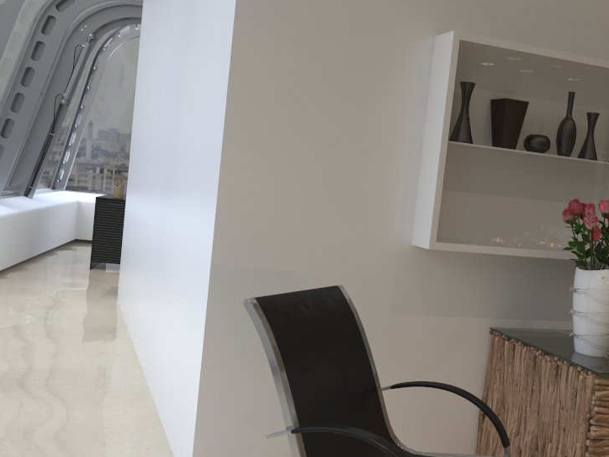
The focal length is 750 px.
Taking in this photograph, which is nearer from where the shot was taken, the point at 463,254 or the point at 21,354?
the point at 463,254

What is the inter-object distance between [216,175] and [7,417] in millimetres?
1804

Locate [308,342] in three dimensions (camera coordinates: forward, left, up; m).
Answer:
(2.56, -0.01, -0.39)

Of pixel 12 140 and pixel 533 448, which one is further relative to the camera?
pixel 12 140

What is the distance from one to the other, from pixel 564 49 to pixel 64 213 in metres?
8.34

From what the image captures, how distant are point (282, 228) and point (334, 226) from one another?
23 cm

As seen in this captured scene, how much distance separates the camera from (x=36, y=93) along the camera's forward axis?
8150 millimetres

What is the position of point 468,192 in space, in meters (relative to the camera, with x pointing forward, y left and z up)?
(3.19, -0.71, 0.16)

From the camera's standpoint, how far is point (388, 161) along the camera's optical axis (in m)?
3.24

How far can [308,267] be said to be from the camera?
318 centimetres

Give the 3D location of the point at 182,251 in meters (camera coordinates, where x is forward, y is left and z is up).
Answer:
(3.74, 0.60, -0.11)

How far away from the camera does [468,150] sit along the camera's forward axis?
3166 millimetres

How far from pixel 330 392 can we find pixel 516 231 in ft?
4.07

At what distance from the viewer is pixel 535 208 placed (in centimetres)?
330

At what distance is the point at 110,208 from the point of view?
29.0 feet

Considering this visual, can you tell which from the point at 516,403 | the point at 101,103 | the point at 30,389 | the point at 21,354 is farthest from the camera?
the point at 101,103

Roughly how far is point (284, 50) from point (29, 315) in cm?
406

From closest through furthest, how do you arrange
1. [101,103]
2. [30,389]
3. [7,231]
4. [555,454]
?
[555,454] < [30,389] < [7,231] < [101,103]

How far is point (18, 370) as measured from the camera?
464 cm

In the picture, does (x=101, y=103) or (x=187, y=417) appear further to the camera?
(x=101, y=103)

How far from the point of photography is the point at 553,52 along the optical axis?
3.25 m

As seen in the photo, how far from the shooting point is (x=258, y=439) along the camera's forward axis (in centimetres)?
319

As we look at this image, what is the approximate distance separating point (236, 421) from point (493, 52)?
6.25ft
